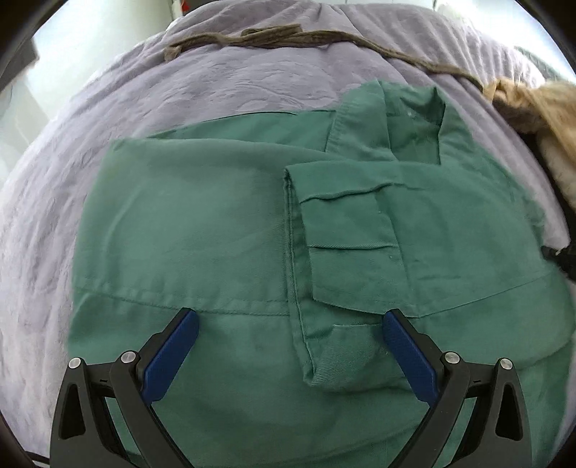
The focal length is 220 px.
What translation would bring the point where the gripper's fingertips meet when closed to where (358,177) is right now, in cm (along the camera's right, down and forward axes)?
(4.4, -7.7, 0.2)

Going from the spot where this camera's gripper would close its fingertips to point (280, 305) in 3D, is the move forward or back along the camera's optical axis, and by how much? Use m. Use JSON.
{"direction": "back", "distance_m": 0.024}

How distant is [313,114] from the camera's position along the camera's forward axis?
6.36 inches

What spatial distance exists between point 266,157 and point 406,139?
5.02 inches

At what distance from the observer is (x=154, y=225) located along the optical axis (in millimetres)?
112

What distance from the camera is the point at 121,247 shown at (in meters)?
0.104

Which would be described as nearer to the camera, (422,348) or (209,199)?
(422,348)

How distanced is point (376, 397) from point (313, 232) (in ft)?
0.322

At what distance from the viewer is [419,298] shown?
4.28 inches

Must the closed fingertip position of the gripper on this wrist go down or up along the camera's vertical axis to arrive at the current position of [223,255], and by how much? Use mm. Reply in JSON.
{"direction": "up", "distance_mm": 29}

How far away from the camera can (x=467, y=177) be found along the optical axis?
14.1 cm

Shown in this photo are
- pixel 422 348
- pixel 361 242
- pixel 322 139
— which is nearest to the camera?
pixel 422 348

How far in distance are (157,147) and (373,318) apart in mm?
178

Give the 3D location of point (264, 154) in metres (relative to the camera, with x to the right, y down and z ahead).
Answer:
(-0.016, -0.058, 0.133)

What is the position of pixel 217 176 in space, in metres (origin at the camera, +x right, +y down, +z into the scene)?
(-0.043, -0.042, 0.127)

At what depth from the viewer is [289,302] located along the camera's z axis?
4.23 inches

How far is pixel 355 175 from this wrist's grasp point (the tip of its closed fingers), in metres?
0.090

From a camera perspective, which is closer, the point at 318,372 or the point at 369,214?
the point at 318,372

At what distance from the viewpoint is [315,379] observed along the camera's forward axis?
91mm

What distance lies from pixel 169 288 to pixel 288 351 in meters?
0.068

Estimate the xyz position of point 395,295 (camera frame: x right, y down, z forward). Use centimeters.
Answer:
(5.9, 2.8, 10.9)

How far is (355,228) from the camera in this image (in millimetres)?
120

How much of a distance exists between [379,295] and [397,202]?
0.199ft

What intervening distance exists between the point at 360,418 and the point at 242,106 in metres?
0.254

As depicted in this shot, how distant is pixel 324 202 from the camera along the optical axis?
0.124 meters

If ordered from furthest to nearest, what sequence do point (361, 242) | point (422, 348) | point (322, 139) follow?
point (322, 139)
point (361, 242)
point (422, 348)

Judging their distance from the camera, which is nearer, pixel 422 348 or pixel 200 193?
pixel 422 348
